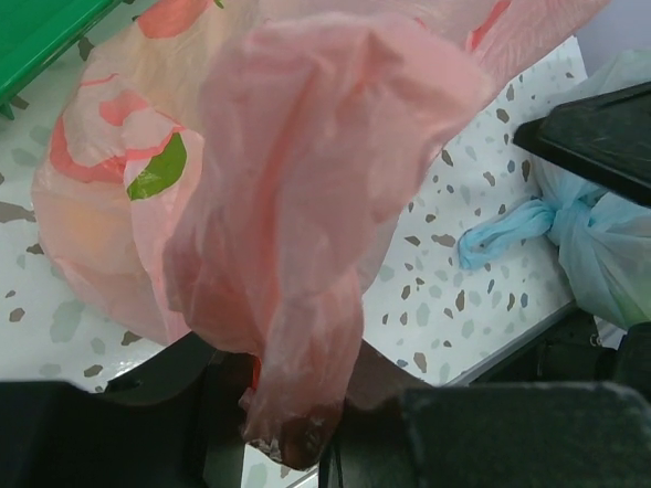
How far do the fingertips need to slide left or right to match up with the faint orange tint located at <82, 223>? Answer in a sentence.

The lateral offset of the faint orange tint located at <82, 223> from the gripper fingertips is 0.109 m left.

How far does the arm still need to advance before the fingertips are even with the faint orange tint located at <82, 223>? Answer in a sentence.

In the gripper's forward direction, the gap from the tips to the faint orange tint located at <82, 223> measures 0.073 m.

